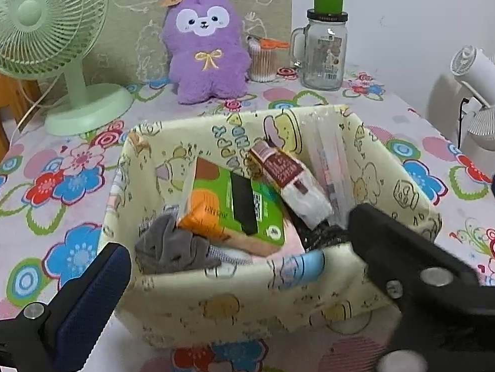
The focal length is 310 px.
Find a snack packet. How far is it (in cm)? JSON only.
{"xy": [289, 179], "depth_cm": 20.4}
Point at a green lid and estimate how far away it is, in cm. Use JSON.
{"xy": [329, 0], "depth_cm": 45.3}
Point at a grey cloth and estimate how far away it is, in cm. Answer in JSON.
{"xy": [166, 246], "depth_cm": 17.9}
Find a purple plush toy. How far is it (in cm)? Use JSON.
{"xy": [203, 43], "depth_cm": 47.0}
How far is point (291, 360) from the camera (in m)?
0.180
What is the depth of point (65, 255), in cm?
24.7
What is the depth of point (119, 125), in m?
0.450
